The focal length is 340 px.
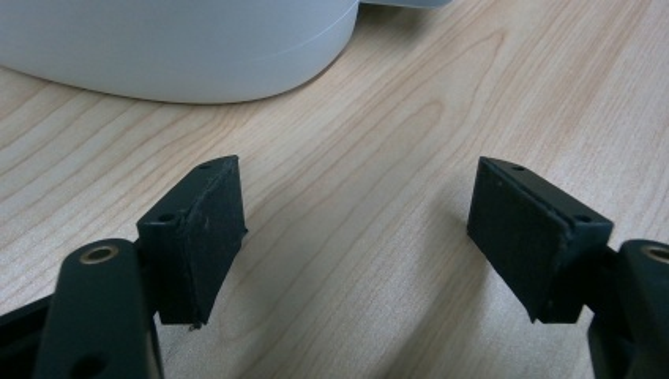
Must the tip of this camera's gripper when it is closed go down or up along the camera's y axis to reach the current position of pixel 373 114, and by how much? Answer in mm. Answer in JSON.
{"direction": "up", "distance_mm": 22}

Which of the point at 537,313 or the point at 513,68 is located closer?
the point at 537,313

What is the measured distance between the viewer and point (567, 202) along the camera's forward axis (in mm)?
69

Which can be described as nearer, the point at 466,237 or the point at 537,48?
the point at 466,237

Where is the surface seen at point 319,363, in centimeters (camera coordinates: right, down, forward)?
(-0.4, 4.5, 8.9)

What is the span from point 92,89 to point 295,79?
0.239 feet

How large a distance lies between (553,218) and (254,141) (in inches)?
3.53

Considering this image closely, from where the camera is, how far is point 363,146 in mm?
117

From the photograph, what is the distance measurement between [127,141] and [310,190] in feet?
0.216

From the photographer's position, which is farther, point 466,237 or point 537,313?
point 466,237

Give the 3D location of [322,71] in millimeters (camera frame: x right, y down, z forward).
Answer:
(-5, -45, 131)

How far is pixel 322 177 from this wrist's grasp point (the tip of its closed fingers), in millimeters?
10

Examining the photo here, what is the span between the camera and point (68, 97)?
12.4 centimetres

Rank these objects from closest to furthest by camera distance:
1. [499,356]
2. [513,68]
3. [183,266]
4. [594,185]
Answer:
[183,266] → [499,356] → [594,185] → [513,68]

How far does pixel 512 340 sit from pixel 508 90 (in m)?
0.088

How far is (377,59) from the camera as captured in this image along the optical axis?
5.28 inches

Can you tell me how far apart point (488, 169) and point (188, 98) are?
0.098 meters

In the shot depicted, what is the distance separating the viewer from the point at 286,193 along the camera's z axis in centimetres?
10.9

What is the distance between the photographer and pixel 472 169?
0.374 feet

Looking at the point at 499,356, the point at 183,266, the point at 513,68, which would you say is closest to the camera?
the point at 183,266

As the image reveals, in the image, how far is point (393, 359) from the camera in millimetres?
90

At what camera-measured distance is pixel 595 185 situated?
112 mm

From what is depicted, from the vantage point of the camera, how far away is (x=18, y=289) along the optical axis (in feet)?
0.314

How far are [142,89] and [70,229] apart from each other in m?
0.050

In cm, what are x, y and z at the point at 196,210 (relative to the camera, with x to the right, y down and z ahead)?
(-2.8, 0.4, 6.8)

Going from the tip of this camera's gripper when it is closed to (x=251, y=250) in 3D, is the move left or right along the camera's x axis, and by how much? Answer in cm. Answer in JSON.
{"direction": "left", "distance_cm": 2.9}

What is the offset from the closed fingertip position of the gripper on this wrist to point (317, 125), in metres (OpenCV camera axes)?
(-0.011, -0.018, 0.013)
